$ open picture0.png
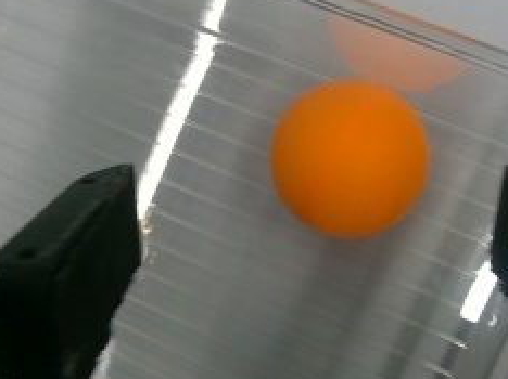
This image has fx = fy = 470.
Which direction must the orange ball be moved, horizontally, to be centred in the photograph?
Left.
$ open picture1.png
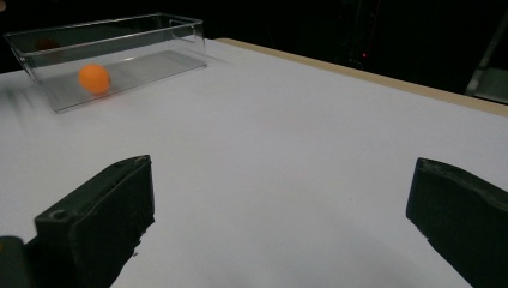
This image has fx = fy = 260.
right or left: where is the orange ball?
Left.
